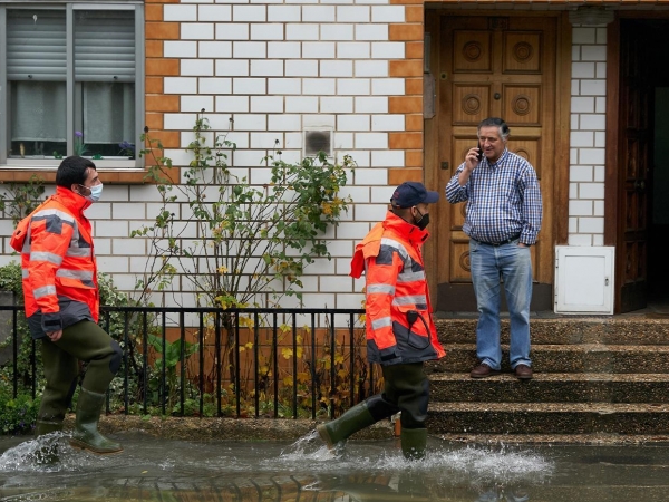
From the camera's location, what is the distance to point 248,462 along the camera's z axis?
845 cm

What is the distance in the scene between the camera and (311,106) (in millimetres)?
10205

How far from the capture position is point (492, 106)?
10902mm

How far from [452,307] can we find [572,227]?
1.29 m

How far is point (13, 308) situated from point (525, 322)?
3.86 metres

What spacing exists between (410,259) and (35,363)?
11.0 feet

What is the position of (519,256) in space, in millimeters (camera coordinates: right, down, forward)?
(1405, 38, 9385)

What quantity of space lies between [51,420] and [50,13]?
12.8 ft

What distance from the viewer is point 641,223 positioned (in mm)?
11430

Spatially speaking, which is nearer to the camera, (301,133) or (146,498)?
(146,498)

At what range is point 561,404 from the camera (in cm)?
941

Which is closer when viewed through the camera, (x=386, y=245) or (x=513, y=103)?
(x=386, y=245)

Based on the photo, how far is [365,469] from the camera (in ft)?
26.9

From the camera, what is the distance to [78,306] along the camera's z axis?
8.07 meters

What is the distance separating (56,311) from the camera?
309 inches

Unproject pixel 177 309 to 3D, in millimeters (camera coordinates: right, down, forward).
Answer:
(-1179, 441, 9350)

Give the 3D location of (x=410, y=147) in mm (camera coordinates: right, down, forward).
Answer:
(628, -848, 10150)

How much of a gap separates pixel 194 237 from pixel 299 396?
64.2 inches

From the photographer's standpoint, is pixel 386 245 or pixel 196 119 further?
pixel 196 119

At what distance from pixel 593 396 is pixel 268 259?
2.80m

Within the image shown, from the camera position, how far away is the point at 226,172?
10.2 meters
